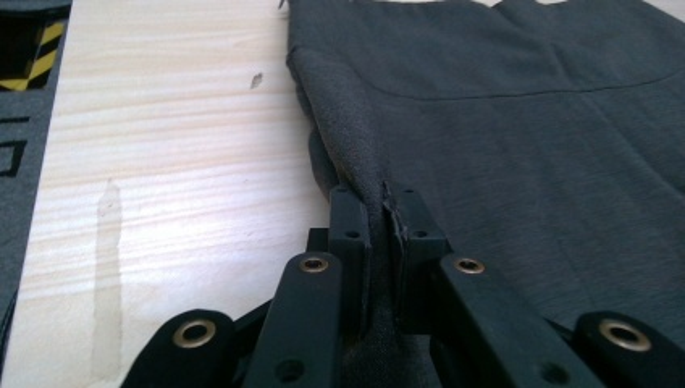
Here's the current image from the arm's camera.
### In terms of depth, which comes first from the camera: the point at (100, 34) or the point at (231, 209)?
The point at (231, 209).

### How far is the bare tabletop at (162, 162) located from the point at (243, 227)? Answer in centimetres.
5.9 centimeters.

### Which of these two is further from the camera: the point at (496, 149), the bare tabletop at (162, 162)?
The point at (496, 149).

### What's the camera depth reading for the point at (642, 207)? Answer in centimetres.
19.9 centimeters.

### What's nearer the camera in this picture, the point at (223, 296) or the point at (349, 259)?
The point at (349, 259).

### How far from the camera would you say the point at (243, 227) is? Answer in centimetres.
16.6 centimeters.

